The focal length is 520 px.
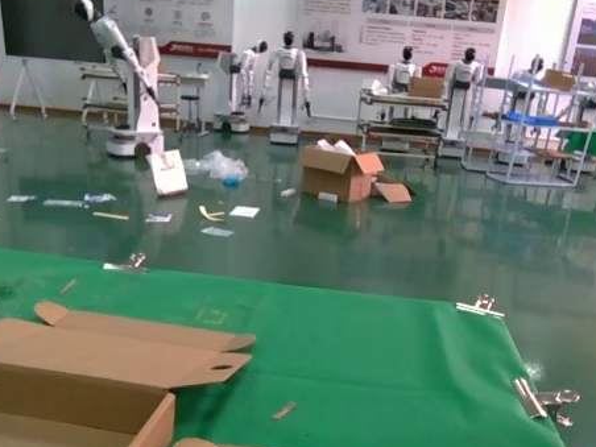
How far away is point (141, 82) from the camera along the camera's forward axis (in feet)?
16.698

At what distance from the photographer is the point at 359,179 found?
440.6 centimetres

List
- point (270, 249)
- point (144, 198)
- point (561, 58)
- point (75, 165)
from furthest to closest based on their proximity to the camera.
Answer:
1. point (561, 58)
2. point (75, 165)
3. point (144, 198)
4. point (270, 249)

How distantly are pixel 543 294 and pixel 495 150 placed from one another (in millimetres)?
3497

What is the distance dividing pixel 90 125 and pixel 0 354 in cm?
647.4

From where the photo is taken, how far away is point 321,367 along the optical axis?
619mm

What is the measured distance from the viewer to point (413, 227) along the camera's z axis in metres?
3.915

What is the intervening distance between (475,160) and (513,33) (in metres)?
1.504

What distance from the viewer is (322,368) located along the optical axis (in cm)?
61.5

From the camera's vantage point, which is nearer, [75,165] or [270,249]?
[270,249]

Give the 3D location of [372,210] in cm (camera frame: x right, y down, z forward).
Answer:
(62.2, -10.6, 430.4)

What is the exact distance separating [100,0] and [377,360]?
22.336ft

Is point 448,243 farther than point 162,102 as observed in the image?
No

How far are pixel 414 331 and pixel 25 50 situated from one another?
285.06 inches

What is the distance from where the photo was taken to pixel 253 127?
22.225 ft

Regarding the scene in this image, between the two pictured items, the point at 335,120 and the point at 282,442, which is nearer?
the point at 282,442

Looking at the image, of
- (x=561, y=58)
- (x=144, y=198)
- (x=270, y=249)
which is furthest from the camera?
(x=561, y=58)

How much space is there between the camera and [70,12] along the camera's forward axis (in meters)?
6.387

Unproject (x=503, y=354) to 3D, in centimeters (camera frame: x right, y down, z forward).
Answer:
(27.3, 17.4, 66.5)

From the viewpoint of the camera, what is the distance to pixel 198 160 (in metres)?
5.223

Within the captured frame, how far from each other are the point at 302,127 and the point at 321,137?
11.59 inches

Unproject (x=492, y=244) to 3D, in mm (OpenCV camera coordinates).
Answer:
(1385, 150, 3616)

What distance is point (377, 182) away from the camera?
15.883 ft
